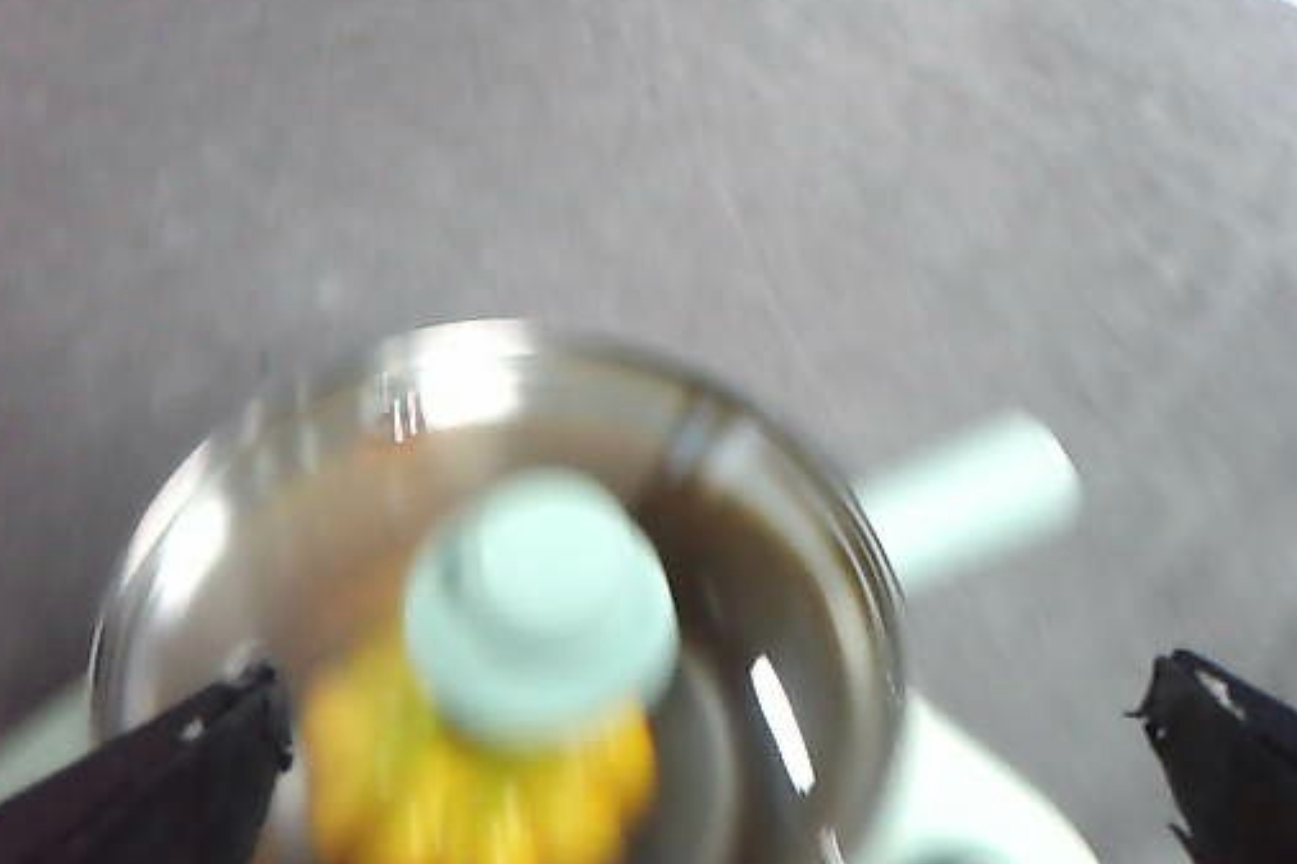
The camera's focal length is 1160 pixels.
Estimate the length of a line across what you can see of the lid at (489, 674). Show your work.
Actual size ≈ 15.4 cm
Edges: (93, 683), (895, 666)
Apparent size = √((895 − 93)² + (683 − 666)²) = 802 px
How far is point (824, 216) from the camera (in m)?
0.52
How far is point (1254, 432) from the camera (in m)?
0.50
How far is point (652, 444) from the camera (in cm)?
26.1
